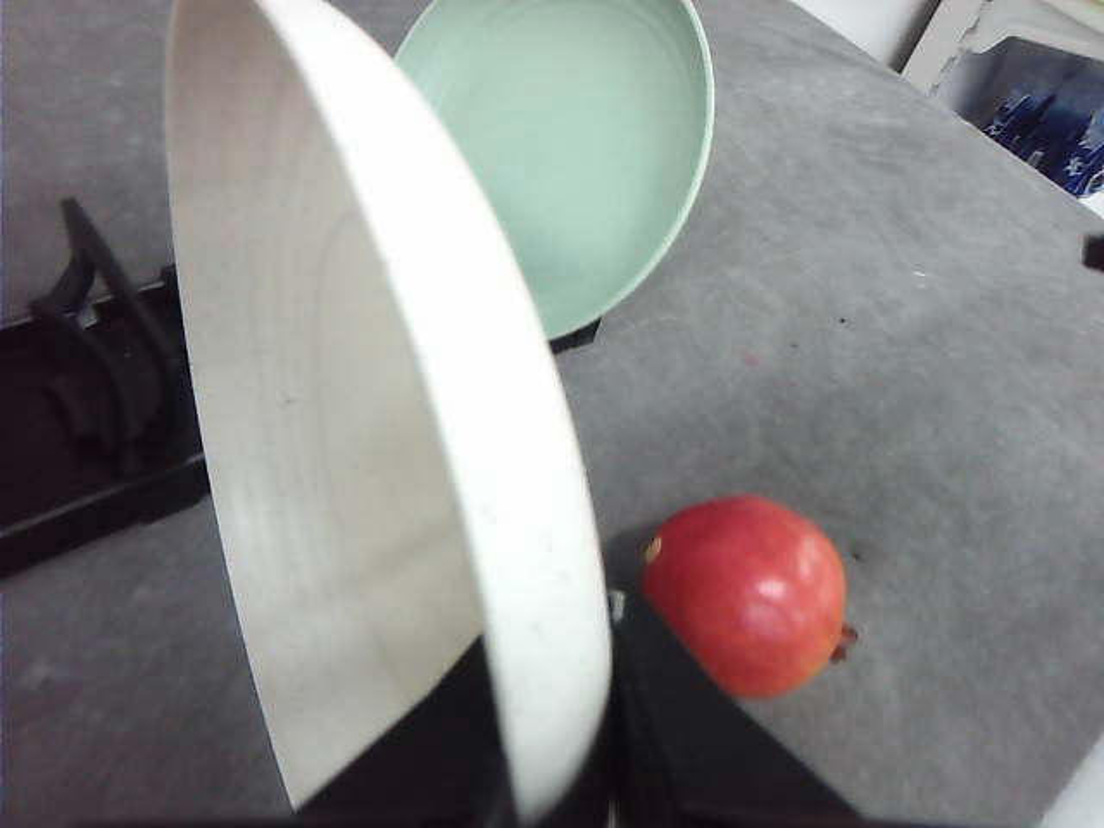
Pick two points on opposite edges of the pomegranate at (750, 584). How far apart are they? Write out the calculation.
Actual size ≈ 7.5 cm
Edges: (690, 509), (818, 669)
Size in the image = sqrt((818 - 690)^2 + (669 - 509)^2) = 205 px
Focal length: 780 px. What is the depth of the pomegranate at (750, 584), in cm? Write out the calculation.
Depth = focal length * actual size / size in the image = 780 * 7.5 / 205 = 28.5 cm
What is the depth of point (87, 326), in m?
0.35
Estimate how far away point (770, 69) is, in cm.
75.4
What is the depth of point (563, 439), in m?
0.09
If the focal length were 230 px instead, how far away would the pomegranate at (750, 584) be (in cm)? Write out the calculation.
Depth = focal length * actual size / size in the image = 230 * 7.5 / 205 = 8.4 cm
